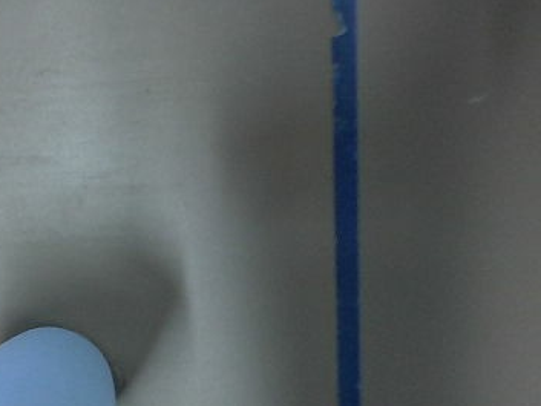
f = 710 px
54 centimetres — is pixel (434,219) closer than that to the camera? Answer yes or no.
yes
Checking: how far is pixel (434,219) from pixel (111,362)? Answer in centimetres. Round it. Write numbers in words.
fifteen centimetres
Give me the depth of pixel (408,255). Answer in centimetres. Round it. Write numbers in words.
twenty-eight centimetres
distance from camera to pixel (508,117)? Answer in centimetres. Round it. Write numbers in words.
twenty-six centimetres
